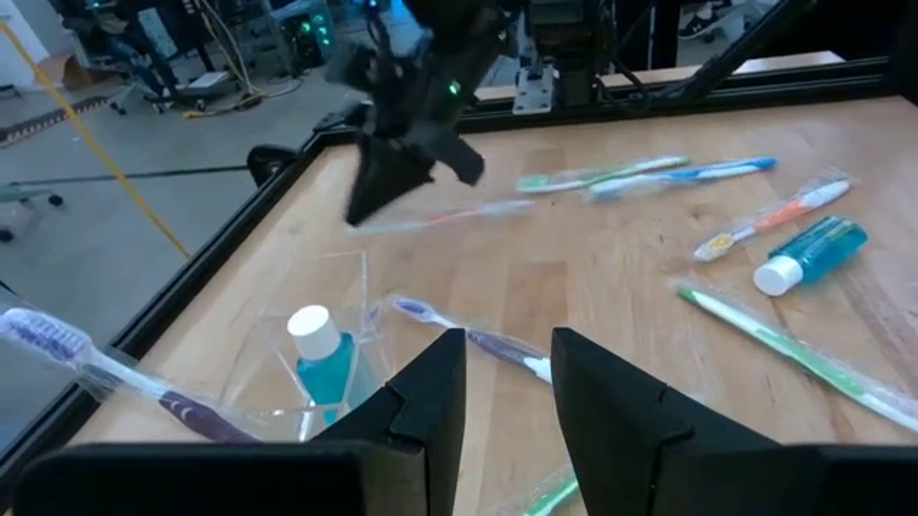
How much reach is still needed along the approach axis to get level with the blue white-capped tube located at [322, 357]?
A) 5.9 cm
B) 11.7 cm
B
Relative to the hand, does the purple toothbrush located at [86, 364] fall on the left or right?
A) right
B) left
B
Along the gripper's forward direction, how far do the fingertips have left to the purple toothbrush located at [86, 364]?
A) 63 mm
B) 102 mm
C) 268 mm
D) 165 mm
A
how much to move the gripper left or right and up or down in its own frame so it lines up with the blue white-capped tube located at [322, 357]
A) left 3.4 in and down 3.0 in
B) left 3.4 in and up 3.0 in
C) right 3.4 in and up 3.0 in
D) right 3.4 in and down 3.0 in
A
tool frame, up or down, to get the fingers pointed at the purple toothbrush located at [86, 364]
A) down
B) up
A
